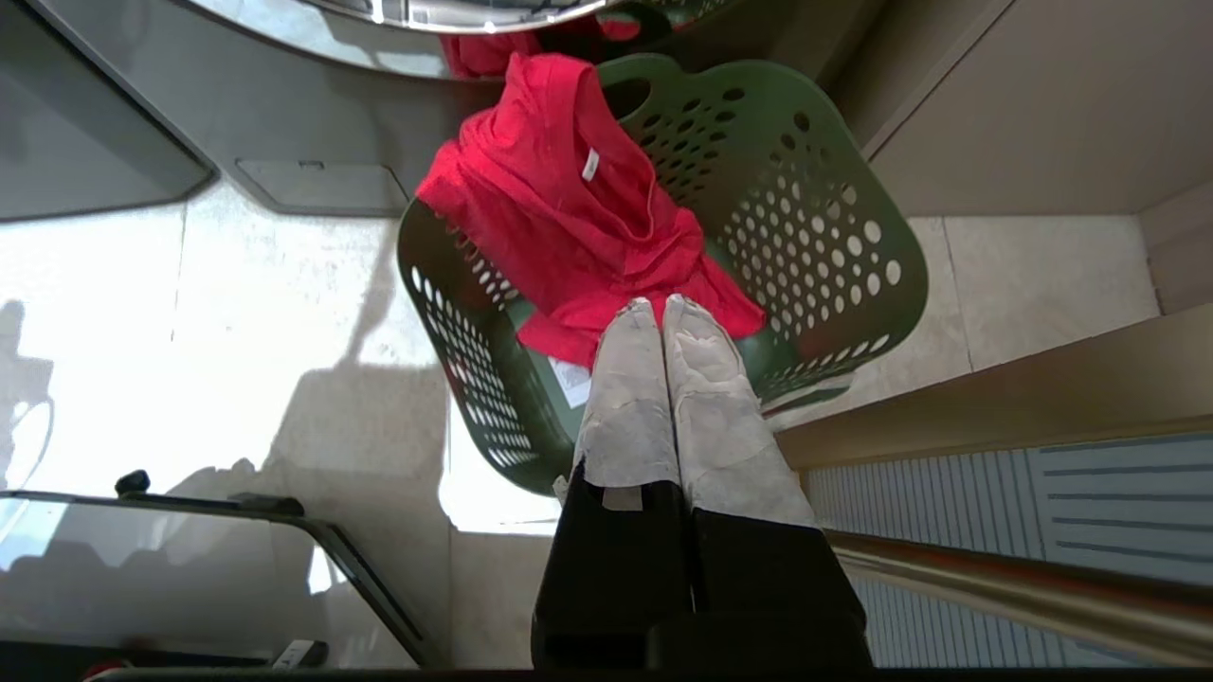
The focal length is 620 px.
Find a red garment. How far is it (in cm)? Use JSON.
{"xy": [591, 240], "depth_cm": 57.1}
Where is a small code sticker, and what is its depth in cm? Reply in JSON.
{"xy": [570, 372], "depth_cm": 76.3}
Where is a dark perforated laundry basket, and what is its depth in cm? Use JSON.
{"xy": [739, 129], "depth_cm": 60.1}
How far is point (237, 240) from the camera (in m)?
0.79
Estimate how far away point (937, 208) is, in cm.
82.6
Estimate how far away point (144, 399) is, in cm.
73.3
